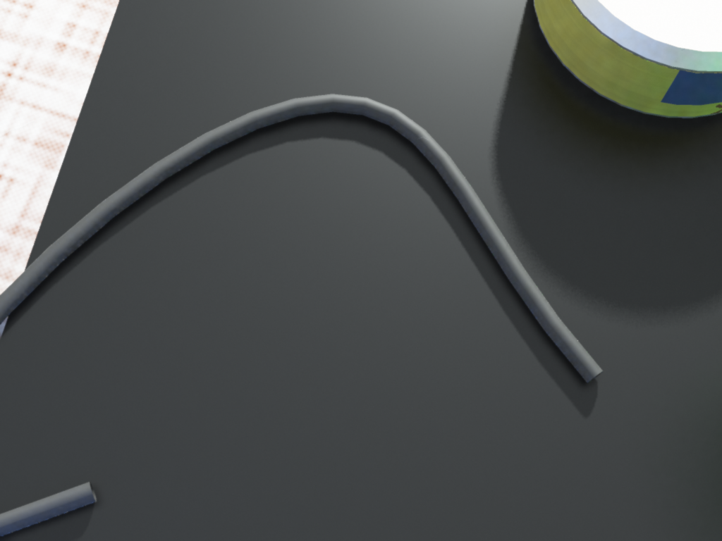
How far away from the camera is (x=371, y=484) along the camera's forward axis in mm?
298

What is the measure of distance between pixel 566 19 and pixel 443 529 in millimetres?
152

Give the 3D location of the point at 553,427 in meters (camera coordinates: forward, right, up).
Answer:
(0.307, 0.053, -0.043)

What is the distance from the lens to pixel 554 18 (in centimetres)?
33.6

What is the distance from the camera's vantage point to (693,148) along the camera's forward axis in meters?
0.341

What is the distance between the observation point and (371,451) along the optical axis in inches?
11.87

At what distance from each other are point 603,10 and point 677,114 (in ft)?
0.144

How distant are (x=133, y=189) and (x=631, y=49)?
0.484 ft

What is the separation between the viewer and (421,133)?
332 millimetres

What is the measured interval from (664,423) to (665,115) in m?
0.095

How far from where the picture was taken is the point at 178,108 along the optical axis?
0.336 meters

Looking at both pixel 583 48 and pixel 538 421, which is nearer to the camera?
pixel 538 421

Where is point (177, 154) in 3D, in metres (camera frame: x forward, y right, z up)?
(0.325, -0.054, 0.034)

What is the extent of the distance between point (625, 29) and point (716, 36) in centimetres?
2.6

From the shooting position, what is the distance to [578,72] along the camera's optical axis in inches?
13.39

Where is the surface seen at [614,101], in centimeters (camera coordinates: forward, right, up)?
(34.0, 7.8, 5.2)

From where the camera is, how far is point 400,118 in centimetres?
33.3

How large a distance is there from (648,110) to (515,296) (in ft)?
0.239

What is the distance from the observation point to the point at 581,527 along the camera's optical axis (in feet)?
0.975
